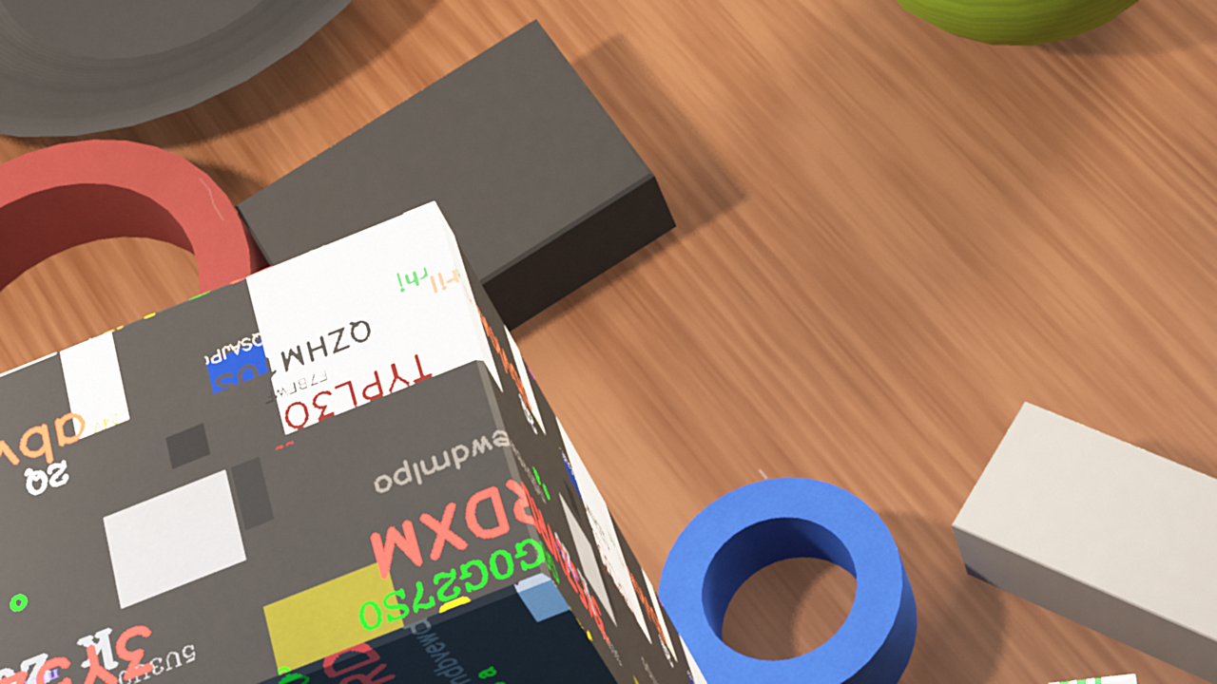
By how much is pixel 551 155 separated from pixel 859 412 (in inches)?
3.67

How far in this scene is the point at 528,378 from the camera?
0.360 m

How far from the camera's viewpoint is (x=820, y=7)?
2.046 feet

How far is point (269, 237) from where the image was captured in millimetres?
602

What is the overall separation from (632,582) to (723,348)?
7.52 inches

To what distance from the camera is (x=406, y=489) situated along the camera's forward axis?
309 millimetres

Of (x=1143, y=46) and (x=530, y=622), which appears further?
(x=1143, y=46)

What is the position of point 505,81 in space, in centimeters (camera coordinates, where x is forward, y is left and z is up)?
(60.7, 2.4, 6.1)

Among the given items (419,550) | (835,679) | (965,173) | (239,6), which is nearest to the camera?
(419,550)

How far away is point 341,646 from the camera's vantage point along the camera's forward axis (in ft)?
0.985

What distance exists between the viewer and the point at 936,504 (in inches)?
21.57

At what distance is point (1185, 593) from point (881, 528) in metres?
0.063

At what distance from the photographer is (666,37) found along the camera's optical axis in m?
0.631

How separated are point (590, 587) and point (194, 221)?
0.966 ft

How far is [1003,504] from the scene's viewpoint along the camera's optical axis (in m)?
0.518

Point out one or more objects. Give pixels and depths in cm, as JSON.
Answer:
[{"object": "box", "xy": [488, 175], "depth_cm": 59.5}]

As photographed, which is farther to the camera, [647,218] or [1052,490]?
[647,218]

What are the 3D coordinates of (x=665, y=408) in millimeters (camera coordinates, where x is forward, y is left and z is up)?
(577, -13, -15)
